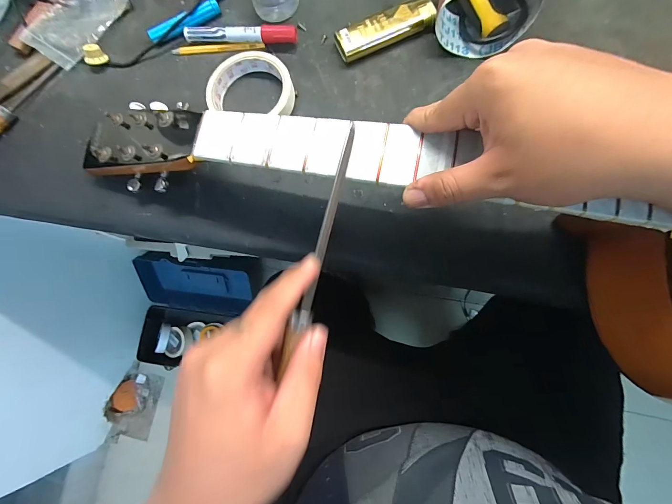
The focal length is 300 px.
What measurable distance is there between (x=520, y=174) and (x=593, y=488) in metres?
0.465

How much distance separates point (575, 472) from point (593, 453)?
35 mm

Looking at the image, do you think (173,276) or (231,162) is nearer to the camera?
(231,162)

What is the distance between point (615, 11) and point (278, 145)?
389 mm

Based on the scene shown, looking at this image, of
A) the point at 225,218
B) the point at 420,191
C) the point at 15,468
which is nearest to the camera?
the point at 420,191

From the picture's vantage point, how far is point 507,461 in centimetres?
30.3

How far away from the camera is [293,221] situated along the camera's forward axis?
0.315 m

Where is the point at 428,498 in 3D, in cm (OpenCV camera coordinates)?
(8.2, 21.7, 26.8)

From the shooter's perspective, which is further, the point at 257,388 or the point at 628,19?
the point at 628,19

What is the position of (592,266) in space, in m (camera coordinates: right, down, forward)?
(0.222, 0.012, 0.263)

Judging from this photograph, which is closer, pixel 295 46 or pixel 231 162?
pixel 231 162

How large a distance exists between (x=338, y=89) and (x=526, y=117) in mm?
232

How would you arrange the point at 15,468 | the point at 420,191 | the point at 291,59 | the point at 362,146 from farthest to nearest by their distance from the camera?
the point at 15,468 > the point at 291,59 > the point at 362,146 > the point at 420,191

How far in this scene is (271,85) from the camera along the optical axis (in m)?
0.348

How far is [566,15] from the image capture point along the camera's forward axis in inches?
12.77

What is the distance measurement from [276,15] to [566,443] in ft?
2.220

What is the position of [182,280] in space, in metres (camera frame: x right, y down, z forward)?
(-0.523, 0.097, 1.037)

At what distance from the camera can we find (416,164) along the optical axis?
0.733 ft

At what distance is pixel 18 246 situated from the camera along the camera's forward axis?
699 mm

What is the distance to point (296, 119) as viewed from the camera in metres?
0.250

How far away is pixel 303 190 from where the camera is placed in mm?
311

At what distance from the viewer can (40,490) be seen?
3.095 ft

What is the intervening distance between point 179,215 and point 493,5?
1.261ft
